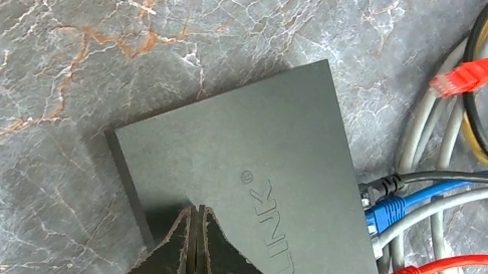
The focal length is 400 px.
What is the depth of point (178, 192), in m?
0.151
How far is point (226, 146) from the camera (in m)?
0.157
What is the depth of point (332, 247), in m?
0.181
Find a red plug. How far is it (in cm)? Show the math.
Position in the image: (471, 75)
Endpoints: (468, 62), (479, 86)
Size in pixels = sqrt((479 - 468)**2 + (86 - 62)**2) = 26 px
Physical size ~ 1.4 cm
Distance = focal length * physical size / size in pixels = 400 * 1.4 / 26 = 21.5 cm
